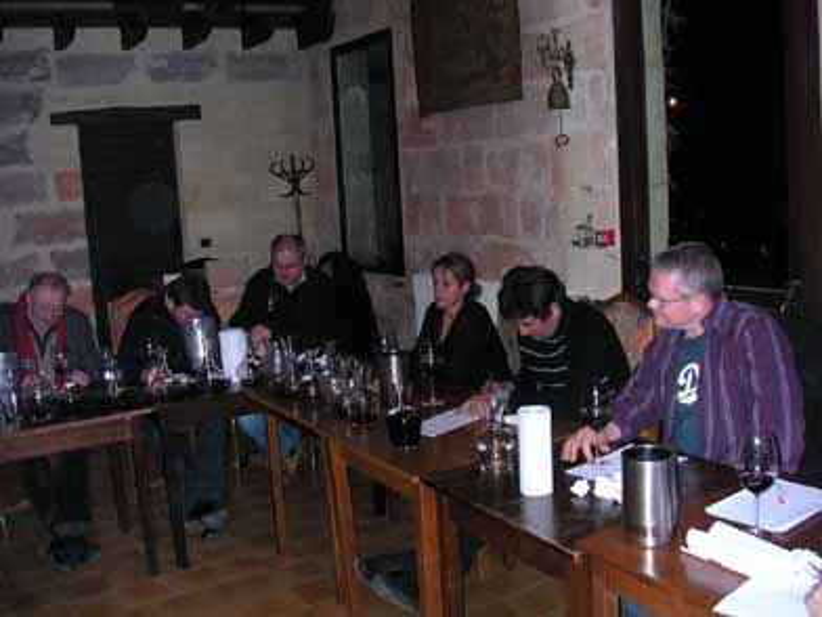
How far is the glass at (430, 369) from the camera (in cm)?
339.8
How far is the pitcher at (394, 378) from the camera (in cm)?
344.8
